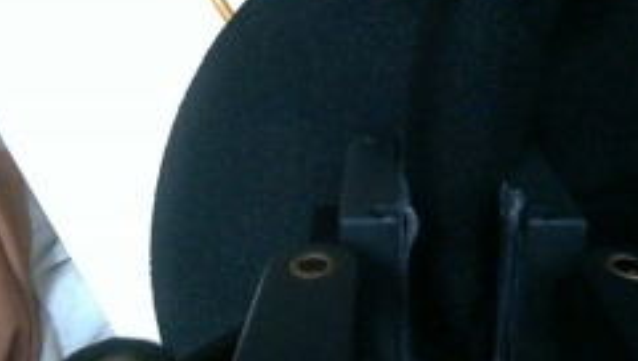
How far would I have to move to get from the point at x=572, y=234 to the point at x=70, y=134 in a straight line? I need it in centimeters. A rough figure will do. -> Roughly 37cm in a straight line.
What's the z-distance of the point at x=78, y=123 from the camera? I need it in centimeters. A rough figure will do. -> The camera is 38cm from the point at x=78, y=123.
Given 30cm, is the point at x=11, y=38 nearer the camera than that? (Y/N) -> N
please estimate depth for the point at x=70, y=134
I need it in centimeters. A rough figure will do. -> About 38cm from the camera.
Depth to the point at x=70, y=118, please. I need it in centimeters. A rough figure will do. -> The depth is 38cm.
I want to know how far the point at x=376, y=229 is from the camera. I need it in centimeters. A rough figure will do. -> Roughly 8cm.
